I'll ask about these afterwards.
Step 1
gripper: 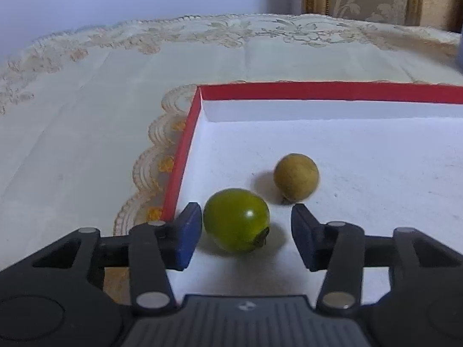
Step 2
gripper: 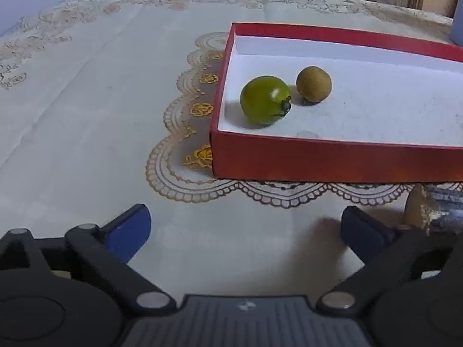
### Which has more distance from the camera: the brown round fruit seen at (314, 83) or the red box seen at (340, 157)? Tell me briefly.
The brown round fruit is further.

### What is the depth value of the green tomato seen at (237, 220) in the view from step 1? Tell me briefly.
The depth is 5.8in.

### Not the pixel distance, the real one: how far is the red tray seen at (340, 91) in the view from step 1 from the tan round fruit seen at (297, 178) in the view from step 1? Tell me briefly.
~4.4in

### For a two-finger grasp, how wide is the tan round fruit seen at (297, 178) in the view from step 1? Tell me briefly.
About 1.1in across.

